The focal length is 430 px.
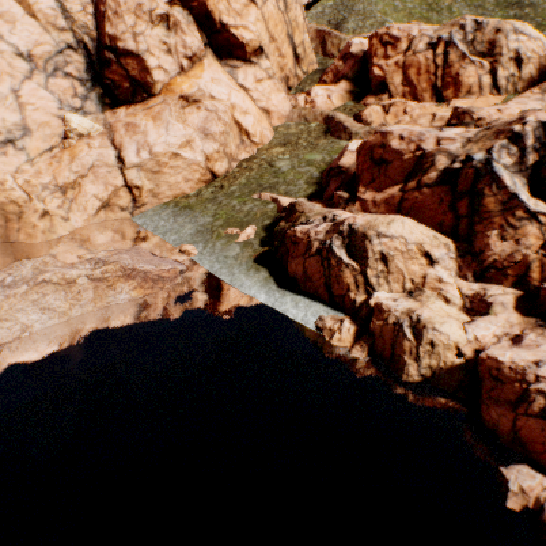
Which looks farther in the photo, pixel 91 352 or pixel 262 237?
pixel 262 237

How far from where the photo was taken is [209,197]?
1345 inches

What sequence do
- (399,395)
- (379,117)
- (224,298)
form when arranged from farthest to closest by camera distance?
(379,117)
(224,298)
(399,395)

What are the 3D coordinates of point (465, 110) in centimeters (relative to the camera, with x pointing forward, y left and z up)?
(3319, -1490, 1261)

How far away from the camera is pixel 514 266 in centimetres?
1950

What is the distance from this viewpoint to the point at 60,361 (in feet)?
62.2

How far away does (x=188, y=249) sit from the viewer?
28.8 m

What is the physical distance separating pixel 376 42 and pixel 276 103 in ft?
41.6

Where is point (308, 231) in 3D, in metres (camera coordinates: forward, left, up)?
(23.77, -1.99, 2.30)

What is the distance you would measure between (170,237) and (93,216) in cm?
763

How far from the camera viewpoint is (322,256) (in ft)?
73.8

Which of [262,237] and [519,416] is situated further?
[262,237]

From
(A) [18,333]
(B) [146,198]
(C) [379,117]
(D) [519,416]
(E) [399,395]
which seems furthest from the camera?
(C) [379,117]

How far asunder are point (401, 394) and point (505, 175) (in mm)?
11325

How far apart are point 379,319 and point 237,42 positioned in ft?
117

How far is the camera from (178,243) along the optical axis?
30001 mm

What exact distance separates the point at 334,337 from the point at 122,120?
3122 cm

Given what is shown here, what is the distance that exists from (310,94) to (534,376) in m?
40.3

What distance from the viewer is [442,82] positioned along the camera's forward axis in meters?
41.2

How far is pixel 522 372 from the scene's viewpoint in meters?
15.2

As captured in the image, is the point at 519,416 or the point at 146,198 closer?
the point at 519,416

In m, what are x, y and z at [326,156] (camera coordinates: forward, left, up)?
(36.19, -4.53, 9.81)

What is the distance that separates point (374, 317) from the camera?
19847mm
